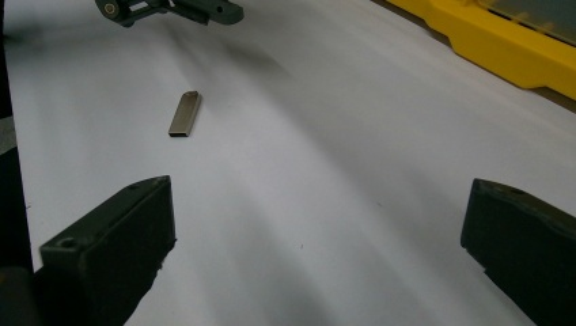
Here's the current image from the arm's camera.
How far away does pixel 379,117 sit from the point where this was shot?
~17.5 cm

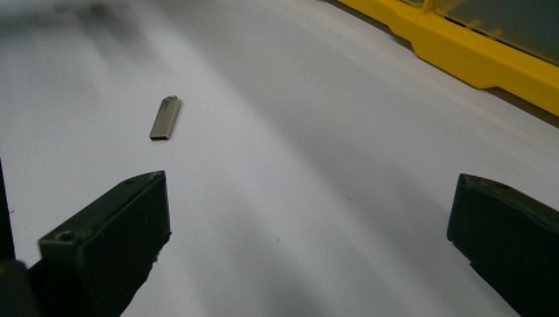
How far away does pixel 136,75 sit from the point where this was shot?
~23.6 cm

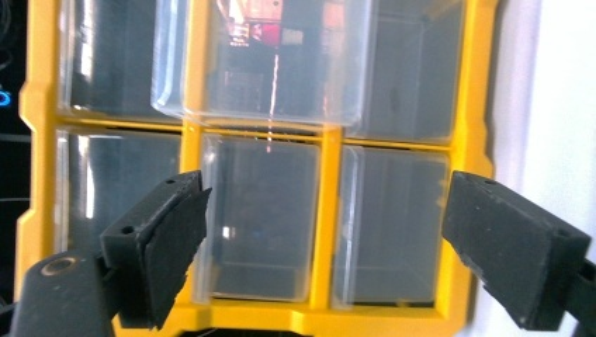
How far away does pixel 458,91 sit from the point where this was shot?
~21.8 cm

